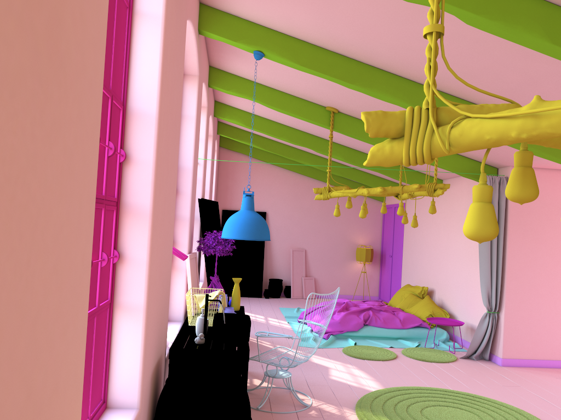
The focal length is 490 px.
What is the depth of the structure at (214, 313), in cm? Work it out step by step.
Opposite edges: (207, 293), (205, 337)
Physical size ≈ 39.4 cm
Size in pixels = √((207 - 205)² + (337 - 293)²) = 44 px
Depth = focal length × physical size / size in pixels = 490 × 39.4 / 44 = 438.8 cm
